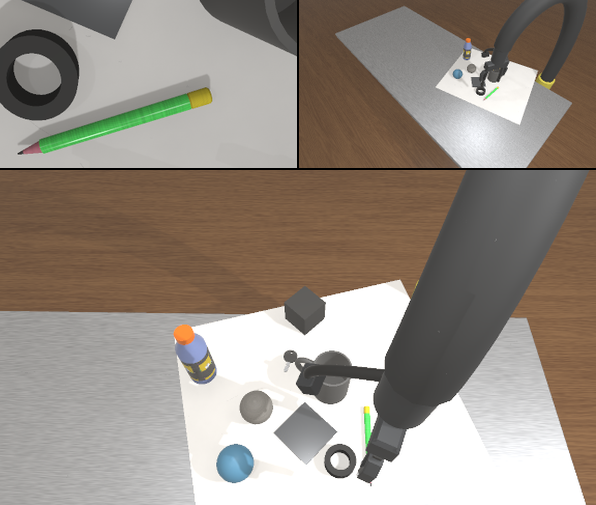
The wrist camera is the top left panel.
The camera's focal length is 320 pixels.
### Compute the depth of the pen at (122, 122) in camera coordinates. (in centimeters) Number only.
20.3

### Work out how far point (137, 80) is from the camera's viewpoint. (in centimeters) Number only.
20.6

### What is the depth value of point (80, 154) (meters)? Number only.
0.218

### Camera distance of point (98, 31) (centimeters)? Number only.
18.9

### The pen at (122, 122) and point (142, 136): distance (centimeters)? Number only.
2.5

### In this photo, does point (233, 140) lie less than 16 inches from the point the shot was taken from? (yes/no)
Yes

